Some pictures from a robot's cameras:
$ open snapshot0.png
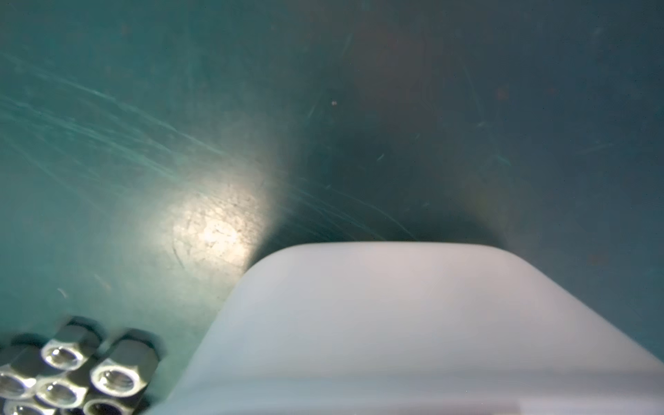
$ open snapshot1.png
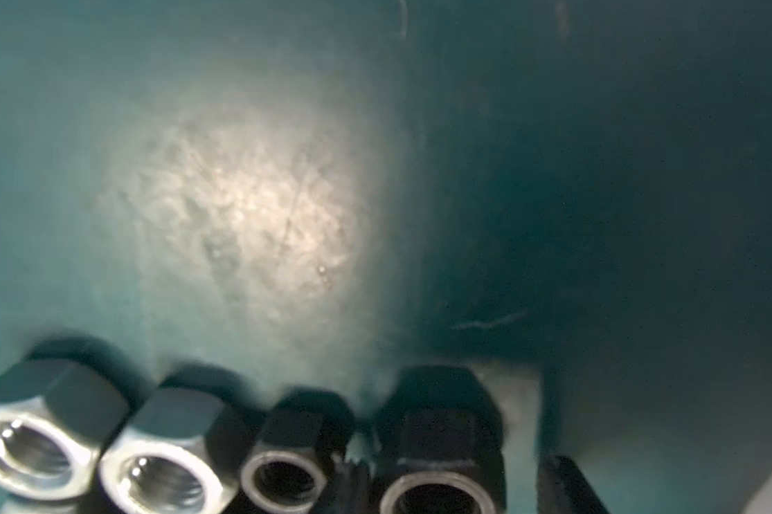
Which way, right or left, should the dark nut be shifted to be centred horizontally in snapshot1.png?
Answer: right
